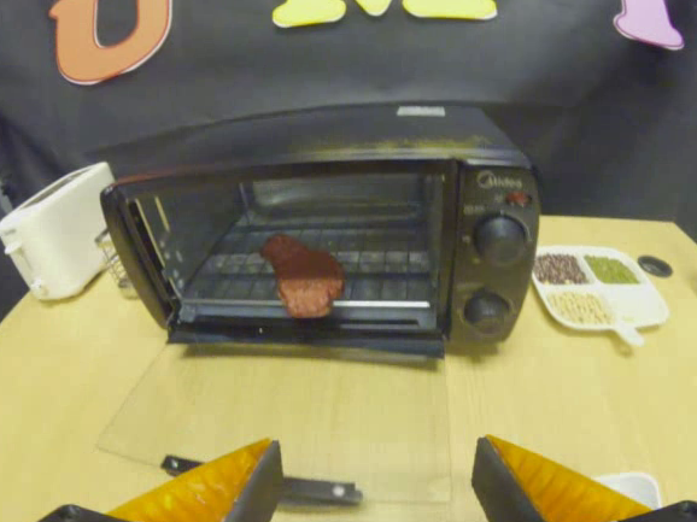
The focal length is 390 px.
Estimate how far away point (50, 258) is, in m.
0.394
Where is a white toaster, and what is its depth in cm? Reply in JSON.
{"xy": [56, 230], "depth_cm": 38.9}
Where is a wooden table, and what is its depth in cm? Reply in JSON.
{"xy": [684, 422], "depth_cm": 25.2}
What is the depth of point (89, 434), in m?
0.262
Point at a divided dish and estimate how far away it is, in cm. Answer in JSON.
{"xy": [597, 286], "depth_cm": 39.8}
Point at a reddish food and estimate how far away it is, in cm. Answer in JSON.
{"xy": [304, 277], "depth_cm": 34.0}
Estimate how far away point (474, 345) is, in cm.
36.3
